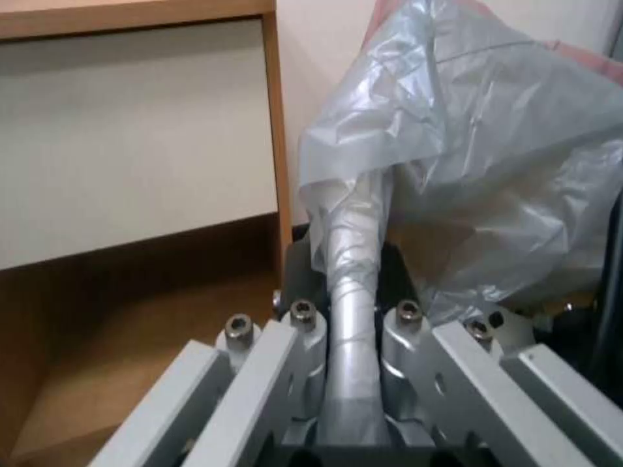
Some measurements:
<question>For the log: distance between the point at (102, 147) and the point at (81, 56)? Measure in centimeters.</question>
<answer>5.5</answer>
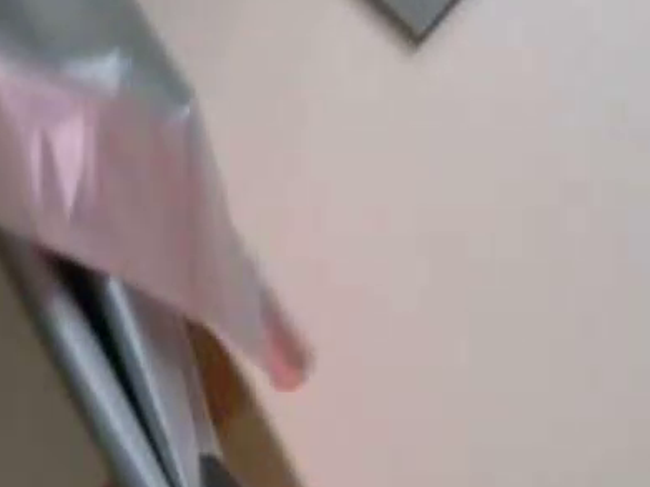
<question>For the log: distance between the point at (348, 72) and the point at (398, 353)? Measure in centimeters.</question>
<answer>18.0</answer>
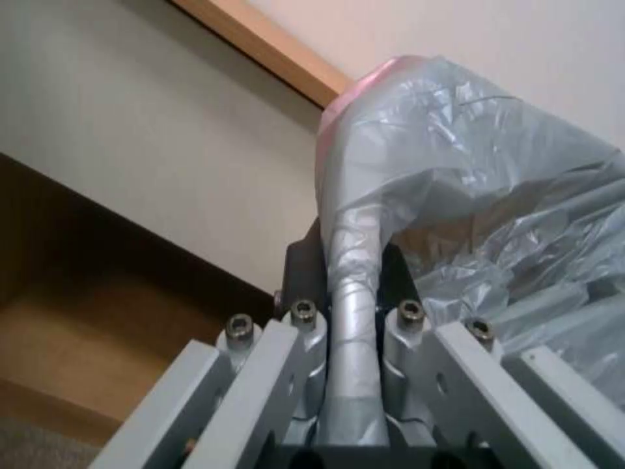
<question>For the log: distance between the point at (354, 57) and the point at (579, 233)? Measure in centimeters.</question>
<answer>45.8</answer>
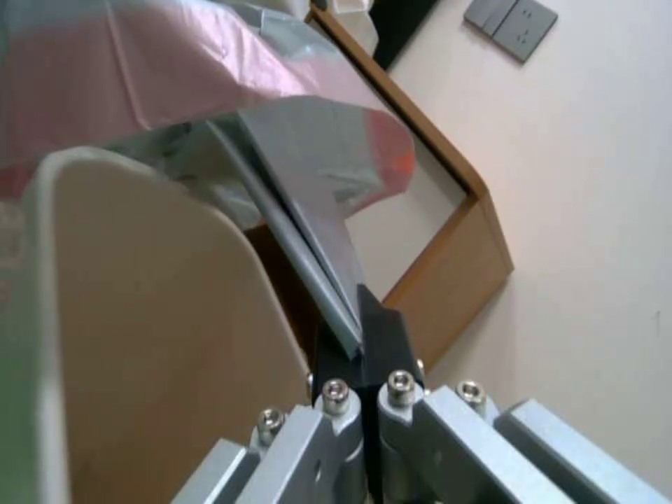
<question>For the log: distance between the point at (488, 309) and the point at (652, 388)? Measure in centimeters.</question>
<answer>24.4</answer>
